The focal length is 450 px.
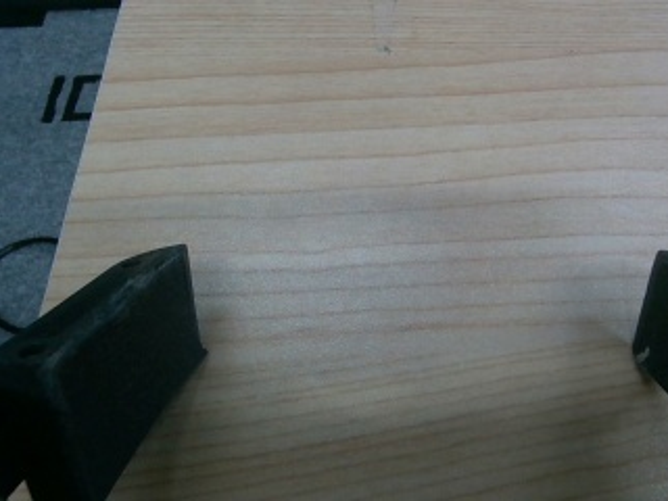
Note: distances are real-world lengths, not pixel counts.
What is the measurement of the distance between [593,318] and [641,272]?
0.058 ft

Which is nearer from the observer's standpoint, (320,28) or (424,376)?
(424,376)

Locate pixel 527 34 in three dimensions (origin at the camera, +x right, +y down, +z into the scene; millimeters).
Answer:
(59, -66, 132)

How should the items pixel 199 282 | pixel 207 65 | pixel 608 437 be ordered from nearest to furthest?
1. pixel 608 437
2. pixel 199 282
3. pixel 207 65

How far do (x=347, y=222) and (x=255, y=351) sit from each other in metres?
0.037

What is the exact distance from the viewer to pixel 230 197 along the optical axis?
116 millimetres

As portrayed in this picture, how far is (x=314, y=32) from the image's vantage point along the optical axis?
5.41 inches

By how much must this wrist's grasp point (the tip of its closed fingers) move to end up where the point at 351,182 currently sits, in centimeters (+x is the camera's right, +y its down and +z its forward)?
(-1.5, -2.5, 0.3)

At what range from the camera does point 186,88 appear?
0.131 m

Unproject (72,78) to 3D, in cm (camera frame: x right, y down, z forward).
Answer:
(-48.8, -32.3, 89.1)

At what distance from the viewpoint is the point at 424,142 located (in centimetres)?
11.8

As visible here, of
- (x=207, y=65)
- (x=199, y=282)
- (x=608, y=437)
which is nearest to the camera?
(x=608, y=437)

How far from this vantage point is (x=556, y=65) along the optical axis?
0.415 feet

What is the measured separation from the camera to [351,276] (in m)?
0.105

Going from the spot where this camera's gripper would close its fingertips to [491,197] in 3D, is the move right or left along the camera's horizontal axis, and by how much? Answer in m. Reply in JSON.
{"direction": "right", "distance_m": 0.020}

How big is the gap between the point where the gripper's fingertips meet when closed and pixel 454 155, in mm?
35

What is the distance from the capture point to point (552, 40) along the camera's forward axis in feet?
0.428

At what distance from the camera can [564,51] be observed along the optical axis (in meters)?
0.129

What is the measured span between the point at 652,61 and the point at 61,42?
3.546 feet

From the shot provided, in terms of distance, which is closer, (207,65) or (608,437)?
(608,437)

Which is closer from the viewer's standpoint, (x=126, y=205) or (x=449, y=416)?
(x=449, y=416)

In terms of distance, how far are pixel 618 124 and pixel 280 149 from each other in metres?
0.092

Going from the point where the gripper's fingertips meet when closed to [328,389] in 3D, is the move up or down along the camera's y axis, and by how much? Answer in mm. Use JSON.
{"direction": "down", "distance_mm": 21}

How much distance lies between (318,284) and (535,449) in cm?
5.7

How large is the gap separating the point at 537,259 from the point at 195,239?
0.081m

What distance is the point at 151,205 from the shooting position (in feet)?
0.381

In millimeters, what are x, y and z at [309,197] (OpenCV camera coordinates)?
(-6, -13, 114)
